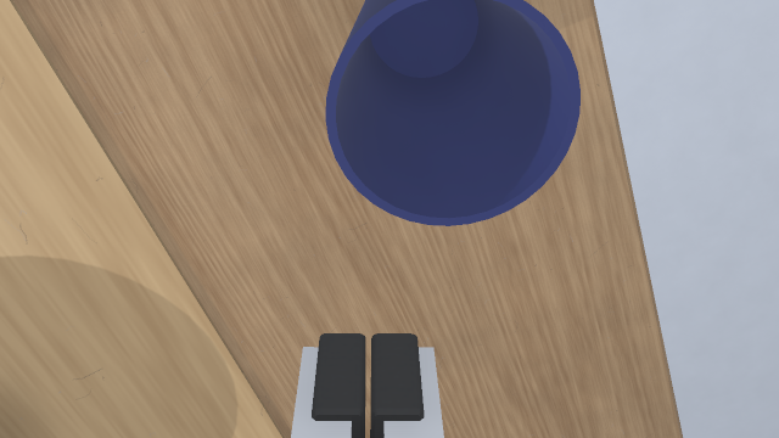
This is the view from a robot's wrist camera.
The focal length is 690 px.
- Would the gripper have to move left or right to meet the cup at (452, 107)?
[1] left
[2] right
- [2] right
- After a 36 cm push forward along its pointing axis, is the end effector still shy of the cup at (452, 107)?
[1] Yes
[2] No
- [2] No
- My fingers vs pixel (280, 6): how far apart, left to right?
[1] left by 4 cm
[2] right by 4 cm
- [1] left by 4 cm
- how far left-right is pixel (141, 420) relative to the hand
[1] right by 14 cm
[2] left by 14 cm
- [2] left by 14 cm
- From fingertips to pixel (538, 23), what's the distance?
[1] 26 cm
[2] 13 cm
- [2] 13 cm
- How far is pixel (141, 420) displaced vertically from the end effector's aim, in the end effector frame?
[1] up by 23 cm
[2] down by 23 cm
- [2] down by 23 cm
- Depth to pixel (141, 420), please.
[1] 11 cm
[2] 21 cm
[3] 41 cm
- [3] 41 cm
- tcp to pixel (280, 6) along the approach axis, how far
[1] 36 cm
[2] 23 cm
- [2] 23 cm
